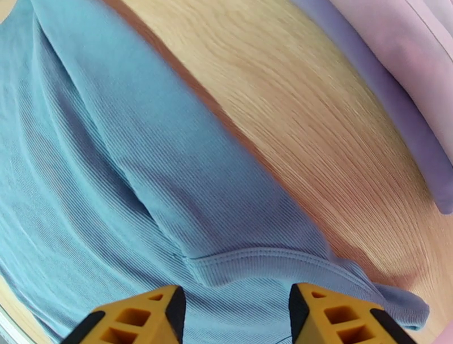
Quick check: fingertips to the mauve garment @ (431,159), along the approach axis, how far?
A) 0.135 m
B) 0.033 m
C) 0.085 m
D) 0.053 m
D
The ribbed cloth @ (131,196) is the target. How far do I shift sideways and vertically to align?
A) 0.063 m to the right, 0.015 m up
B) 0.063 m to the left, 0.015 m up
B
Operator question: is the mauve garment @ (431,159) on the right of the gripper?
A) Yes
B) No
A
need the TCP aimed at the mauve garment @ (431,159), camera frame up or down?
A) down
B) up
B
